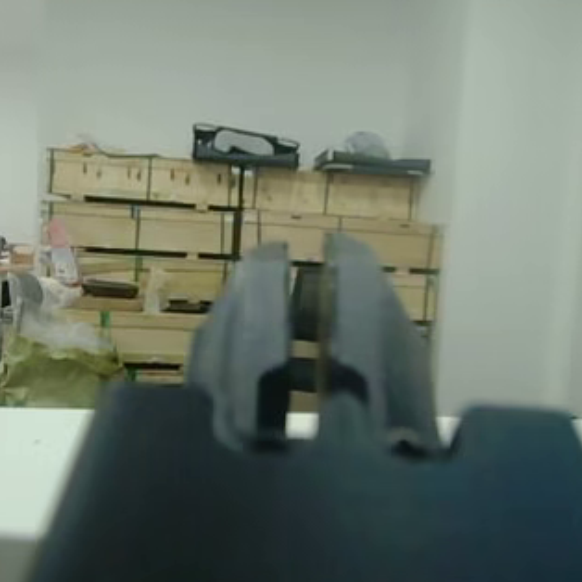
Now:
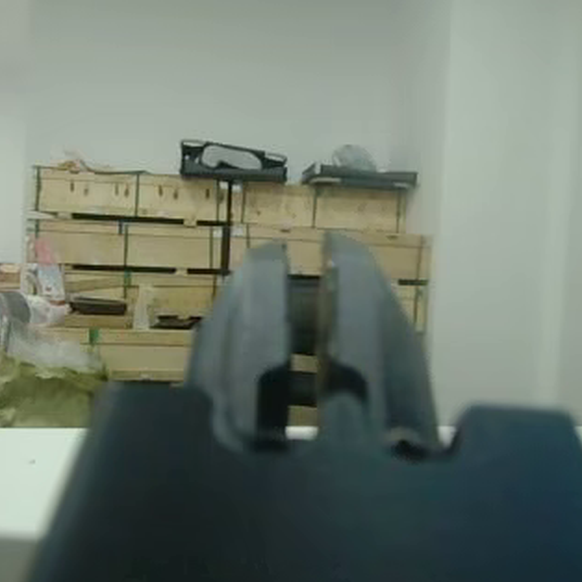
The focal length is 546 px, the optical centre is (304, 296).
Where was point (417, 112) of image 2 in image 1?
[433, 98]
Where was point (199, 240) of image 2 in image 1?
[210, 224]
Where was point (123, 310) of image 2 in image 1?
[134, 293]
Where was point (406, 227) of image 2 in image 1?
[419, 215]
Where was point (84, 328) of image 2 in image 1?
[96, 311]
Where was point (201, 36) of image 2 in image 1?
[215, 18]
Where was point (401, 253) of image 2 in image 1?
[412, 241]
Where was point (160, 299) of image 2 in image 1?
[171, 283]
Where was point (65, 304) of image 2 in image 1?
[78, 287]
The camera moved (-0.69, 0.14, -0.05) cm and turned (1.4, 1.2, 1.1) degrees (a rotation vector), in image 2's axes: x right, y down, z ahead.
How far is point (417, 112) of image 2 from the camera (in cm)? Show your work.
Match in image 1: (433, 98)
Lens distortion: small
Without the rotation = (433, 98) rotated by (-1.4, -1.2, -1.1) degrees = (416, 112)
Parallax in x = 416 - 417 = -1 px, too small to triangulate
Estimated depth: about 306.2 cm
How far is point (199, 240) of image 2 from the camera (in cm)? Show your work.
Match in image 1: (210, 224)
Lens distortion: small
Without the rotation = (210, 224) rotated by (-1.4, -1.2, -1.1) degrees = (197, 239)
Parallax in x = 197 - 199 = -2 px, too small to triangulate
Estimated depth: about 253.6 cm
